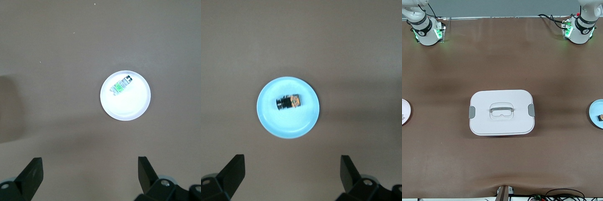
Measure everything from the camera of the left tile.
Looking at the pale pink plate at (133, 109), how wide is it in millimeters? approximately 185mm
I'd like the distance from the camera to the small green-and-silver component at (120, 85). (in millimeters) approximately 579mm
